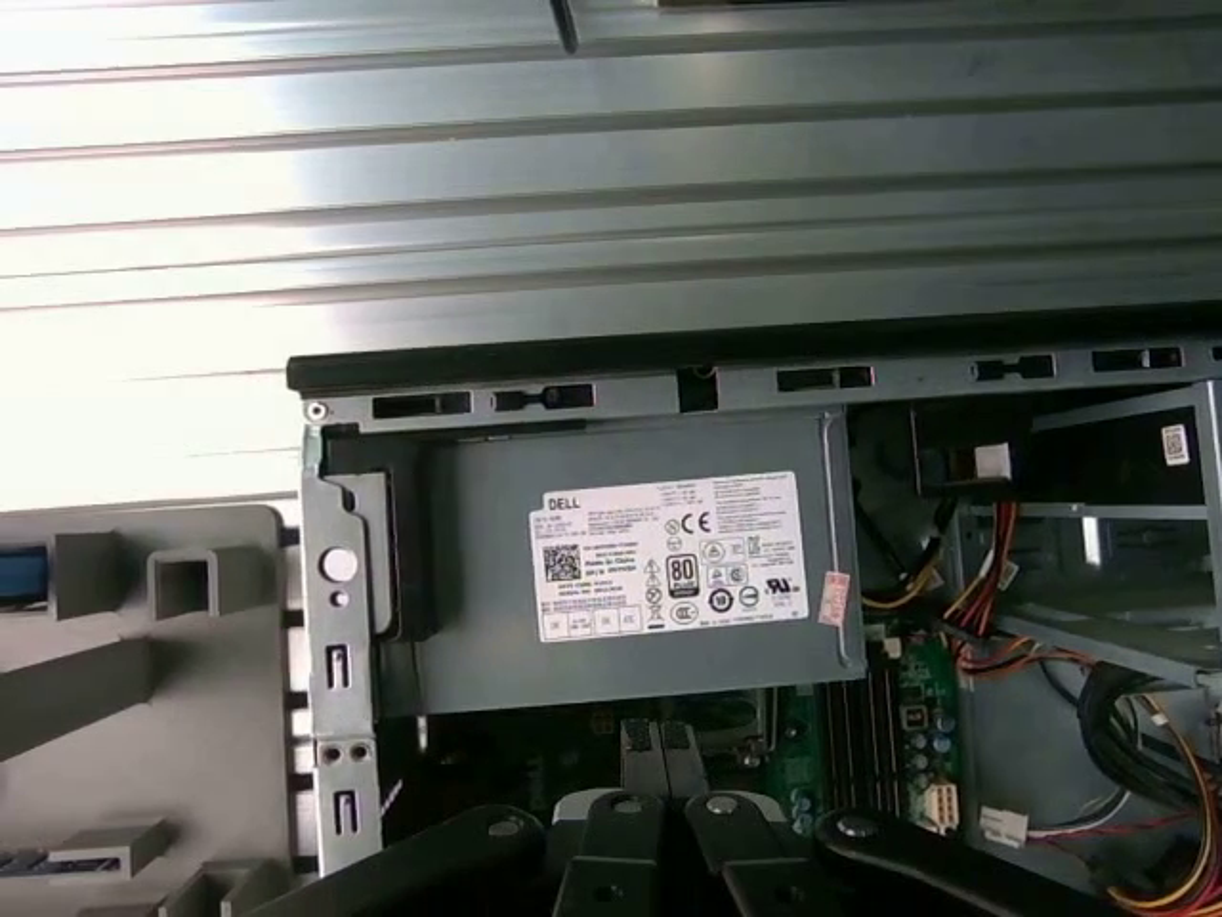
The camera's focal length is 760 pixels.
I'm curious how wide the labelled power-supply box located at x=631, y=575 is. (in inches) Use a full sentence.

Edge to edge, the labelled power-supply box located at x=631, y=575 spans 3.1 inches.

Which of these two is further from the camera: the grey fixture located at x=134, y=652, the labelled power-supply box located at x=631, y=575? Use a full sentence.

Ranking the grey fixture located at x=134, y=652 and the labelled power-supply box located at x=631, y=575 by depth, the farther comes out as the grey fixture.

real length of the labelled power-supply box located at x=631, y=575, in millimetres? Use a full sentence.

The real-world length of the labelled power-supply box located at x=631, y=575 comes to approximately 119 millimetres.

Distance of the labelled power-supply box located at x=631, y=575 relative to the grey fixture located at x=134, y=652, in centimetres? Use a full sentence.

As the crow flies, the grey fixture located at x=134, y=652 to the labelled power-supply box located at x=631, y=575 is 27.0 centimetres.

